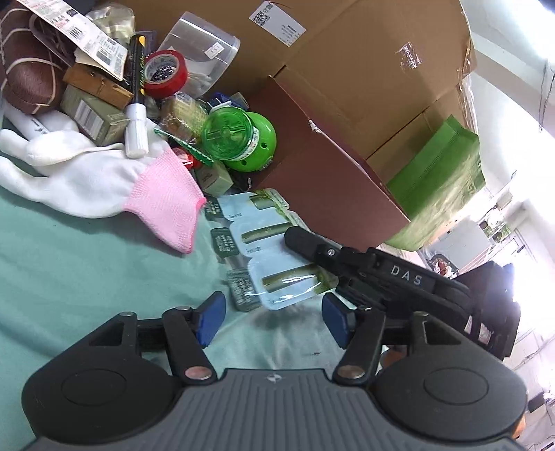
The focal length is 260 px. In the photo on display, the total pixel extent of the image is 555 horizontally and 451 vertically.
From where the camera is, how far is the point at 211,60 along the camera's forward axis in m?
0.238

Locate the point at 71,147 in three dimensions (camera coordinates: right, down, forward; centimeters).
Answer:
(-12.4, -5.4, 11.6)

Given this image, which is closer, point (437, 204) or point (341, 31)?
point (341, 31)

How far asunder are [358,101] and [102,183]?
473 mm

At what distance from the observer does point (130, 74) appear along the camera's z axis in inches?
6.30

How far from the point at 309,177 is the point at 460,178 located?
20.08 inches

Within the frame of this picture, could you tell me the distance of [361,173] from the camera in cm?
27.9

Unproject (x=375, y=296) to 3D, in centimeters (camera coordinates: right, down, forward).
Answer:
(6.7, 4.0, 15.7)

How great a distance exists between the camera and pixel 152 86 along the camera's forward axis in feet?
0.598

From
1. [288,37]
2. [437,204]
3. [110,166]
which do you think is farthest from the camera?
[437,204]

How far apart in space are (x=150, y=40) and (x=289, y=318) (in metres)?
0.364

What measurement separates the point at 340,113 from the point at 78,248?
48.7 centimetres

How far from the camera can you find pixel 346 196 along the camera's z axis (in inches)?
12.06

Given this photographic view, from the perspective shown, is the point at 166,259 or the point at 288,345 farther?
the point at 288,345

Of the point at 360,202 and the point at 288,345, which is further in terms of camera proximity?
the point at 360,202

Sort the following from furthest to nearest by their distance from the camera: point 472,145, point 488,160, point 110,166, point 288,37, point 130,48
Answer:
1. point 488,160
2. point 472,145
3. point 288,37
4. point 130,48
5. point 110,166

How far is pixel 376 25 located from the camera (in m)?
0.298

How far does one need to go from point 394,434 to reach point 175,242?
152mm

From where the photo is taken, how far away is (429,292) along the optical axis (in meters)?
0.133

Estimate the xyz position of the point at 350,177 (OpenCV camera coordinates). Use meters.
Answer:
(0.088, -0.066, 0.280)

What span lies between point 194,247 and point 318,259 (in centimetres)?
8.9

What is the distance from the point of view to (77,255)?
11.0 cm

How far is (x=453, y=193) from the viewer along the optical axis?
555 millimetres
